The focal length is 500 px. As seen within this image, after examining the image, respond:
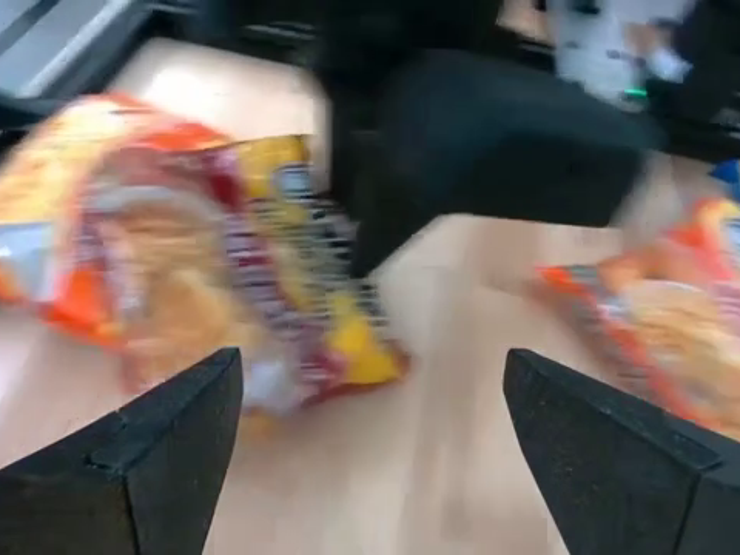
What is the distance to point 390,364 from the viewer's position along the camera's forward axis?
203mm

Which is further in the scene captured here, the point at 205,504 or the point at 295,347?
the point at 295,347

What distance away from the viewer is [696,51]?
1.029ft

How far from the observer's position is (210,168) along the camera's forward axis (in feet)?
0.687

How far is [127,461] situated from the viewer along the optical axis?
58mm

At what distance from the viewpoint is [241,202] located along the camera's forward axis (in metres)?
0.206

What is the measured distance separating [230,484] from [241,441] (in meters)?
0.016

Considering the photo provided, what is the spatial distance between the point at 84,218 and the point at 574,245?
0.244m

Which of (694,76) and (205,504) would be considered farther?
(694,76)

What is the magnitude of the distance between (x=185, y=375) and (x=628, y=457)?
0.071 m

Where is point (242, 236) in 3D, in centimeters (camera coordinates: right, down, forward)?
(-5.2, -1.6, 19.8)

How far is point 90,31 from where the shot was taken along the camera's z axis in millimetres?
298

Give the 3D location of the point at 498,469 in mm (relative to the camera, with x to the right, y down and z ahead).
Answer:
(51, 77, 203)

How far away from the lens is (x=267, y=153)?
0.726 feet

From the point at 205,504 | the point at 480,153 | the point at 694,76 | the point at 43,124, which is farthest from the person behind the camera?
the point at 694,76

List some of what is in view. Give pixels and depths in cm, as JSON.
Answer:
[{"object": "orange packet", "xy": [74, 154], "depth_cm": 20.8}]

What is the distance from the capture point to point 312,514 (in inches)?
7.11

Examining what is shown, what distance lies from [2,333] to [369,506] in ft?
0.545
